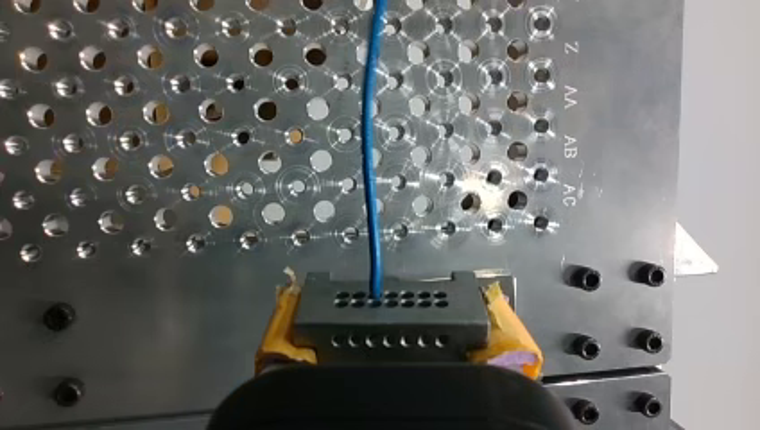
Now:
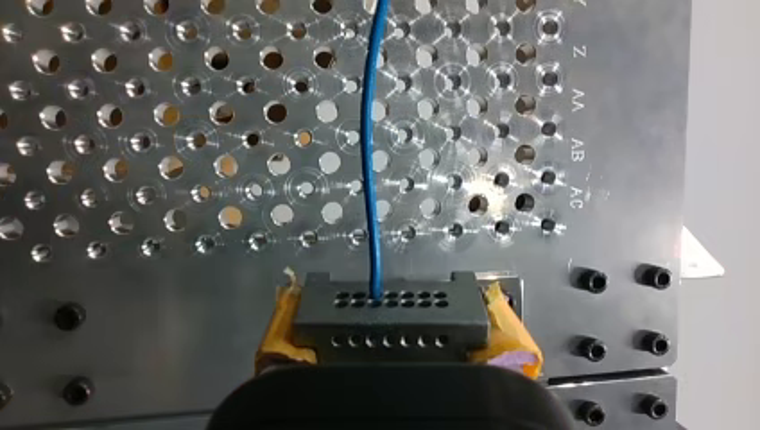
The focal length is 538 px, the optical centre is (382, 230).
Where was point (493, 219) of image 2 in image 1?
[486, 217]
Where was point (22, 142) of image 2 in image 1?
[10, 141]
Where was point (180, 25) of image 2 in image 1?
[168, 23]
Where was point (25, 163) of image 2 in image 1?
[14, 163]
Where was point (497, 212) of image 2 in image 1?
[490, 210]
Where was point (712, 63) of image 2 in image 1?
[705, 59]
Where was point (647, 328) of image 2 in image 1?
[641, 326]
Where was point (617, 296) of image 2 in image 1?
[610, 294]
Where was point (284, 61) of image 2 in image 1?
[274, 58]
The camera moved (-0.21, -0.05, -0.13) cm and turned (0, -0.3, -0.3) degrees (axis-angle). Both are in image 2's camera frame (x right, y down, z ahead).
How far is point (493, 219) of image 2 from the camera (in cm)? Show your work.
Match in image 1: (486, 217)
Lens distortion: small
Without the rotation = (486, 217) rotated by (0, 0.3, 0.3) degrees = (489, 218)
Shift in x = 489 - 493 = -4 px, too small to triangulate
Depth: about 22.5 cm
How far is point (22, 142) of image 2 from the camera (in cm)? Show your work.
Match in image 1: (10, 141)
Lens distortion: small
Without the rotation = (10, 141) rotated by (0, 0.3, 0.3) degrees = (15, 139)
Shift in x = 15 - 22 = -7 px, too small to triangulate
Depth: about 19.8 cm
